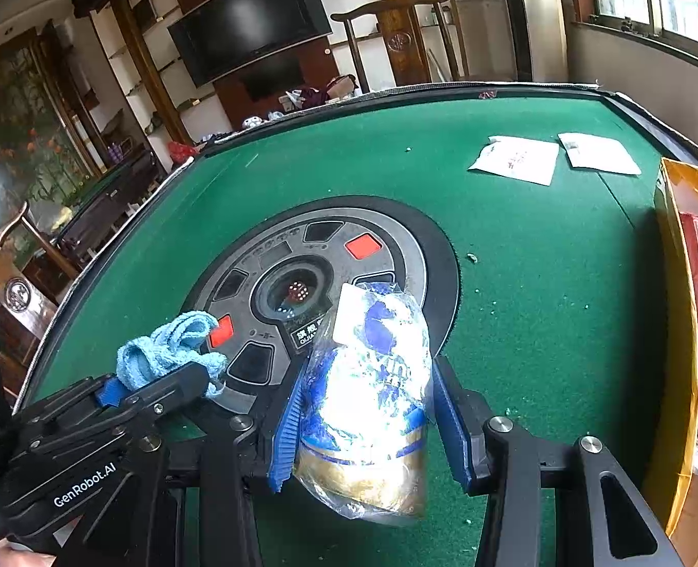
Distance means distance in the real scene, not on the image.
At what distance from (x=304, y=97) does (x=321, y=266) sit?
2236 mm

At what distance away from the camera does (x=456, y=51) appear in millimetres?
1556

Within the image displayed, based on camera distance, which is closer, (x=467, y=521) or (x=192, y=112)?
(x=467, y=521)

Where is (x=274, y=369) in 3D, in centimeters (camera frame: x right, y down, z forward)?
(-4.4, 4.9, 17.6)

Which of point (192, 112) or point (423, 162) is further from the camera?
point (192, 112)

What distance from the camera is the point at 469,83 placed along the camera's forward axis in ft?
1.385

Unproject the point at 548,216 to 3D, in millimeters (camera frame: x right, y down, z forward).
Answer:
(142, -49, 191)

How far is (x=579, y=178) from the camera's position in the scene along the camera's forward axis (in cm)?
20.9

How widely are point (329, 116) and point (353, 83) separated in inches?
71.57

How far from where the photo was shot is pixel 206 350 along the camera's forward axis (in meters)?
0.201

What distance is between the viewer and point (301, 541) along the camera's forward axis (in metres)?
0.107

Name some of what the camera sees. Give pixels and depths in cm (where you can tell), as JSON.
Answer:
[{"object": "green felt", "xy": [527, 272], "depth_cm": 16.7}, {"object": "open yellow box", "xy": [681, 313]}]

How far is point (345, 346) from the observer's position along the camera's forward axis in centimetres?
10.4

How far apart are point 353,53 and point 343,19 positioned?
0.514 ft

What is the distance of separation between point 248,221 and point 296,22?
6.989 feet

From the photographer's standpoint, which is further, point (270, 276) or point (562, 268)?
point (270, 276)

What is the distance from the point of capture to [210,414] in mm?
166

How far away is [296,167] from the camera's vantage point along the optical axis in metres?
0.370
